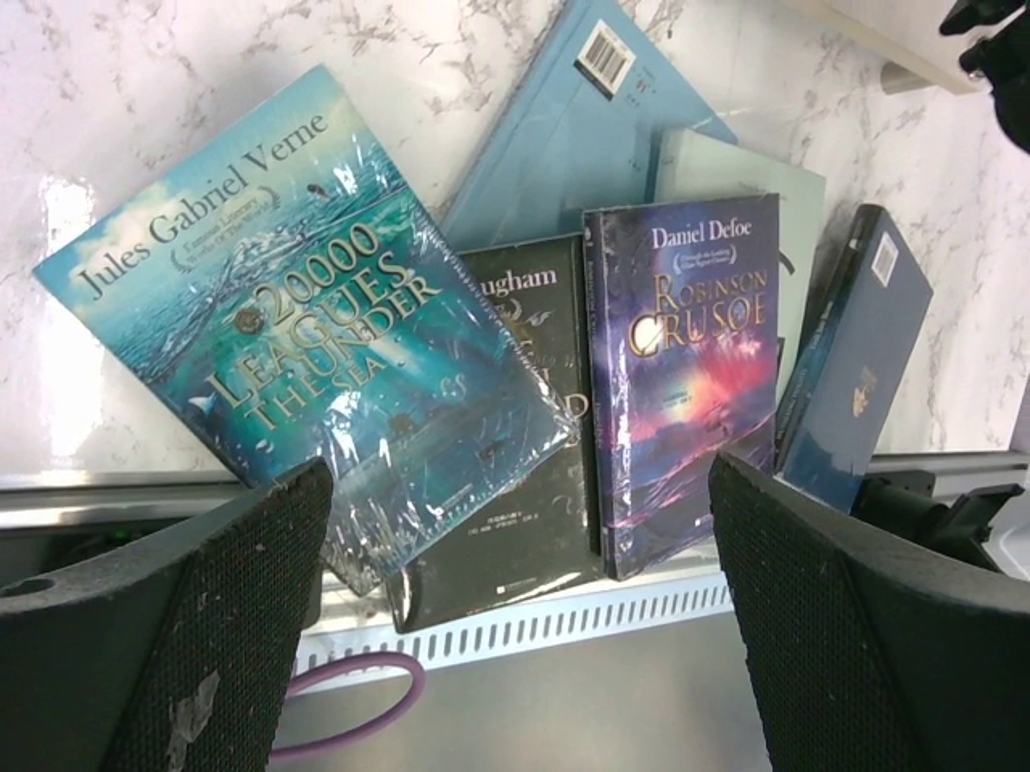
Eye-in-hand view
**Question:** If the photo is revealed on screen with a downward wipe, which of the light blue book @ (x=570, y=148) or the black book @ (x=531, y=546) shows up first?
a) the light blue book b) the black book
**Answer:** a)

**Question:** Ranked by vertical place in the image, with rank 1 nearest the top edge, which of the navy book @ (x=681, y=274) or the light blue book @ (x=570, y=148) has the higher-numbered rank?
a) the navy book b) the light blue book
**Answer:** a)

